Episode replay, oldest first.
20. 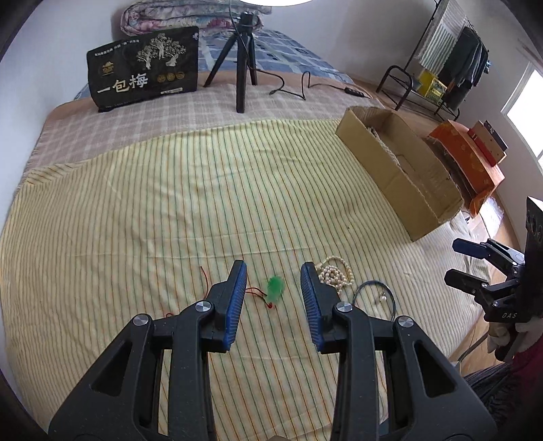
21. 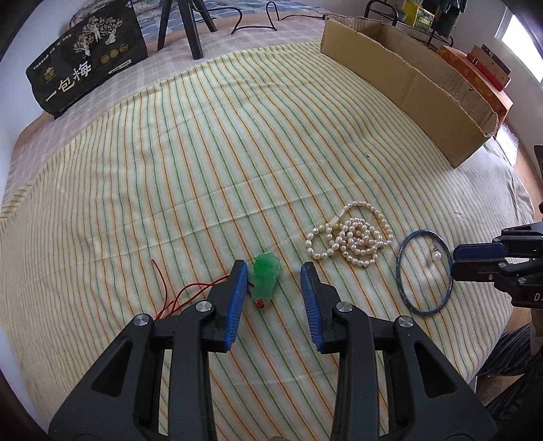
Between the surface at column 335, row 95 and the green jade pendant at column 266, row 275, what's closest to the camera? the green jade pendant at column 266, row 275
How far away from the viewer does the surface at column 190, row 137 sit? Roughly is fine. 162 mm
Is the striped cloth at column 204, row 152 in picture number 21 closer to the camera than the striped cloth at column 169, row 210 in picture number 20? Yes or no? yes
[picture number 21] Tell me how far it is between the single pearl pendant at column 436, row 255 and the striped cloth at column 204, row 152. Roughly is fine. 208 mm
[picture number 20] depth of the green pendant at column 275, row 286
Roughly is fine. 202 mm
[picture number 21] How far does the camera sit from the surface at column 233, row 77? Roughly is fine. 198 mm
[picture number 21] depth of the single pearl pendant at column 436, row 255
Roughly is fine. 130 mm
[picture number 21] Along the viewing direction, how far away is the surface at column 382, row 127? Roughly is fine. 179 mm
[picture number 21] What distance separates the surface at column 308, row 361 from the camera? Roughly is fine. 105 mm
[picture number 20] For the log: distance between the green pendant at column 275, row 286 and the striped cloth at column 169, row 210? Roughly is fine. 145 mm
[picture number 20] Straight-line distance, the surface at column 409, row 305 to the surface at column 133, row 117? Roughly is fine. 539 mm
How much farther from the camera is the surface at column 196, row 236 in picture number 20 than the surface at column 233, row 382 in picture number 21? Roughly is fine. 114 mm
